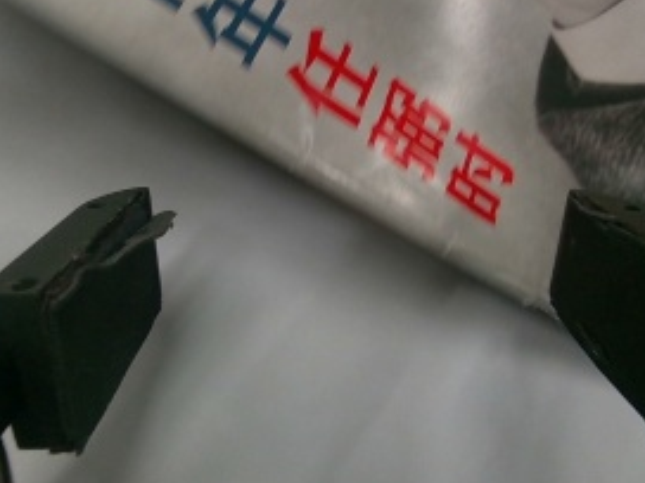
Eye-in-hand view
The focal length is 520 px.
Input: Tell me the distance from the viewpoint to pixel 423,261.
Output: 13 cm
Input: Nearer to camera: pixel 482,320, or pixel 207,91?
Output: Pixel 207,91
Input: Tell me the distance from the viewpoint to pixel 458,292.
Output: 13 cm
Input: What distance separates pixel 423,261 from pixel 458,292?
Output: 1 cm
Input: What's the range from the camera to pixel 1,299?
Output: 6 cm
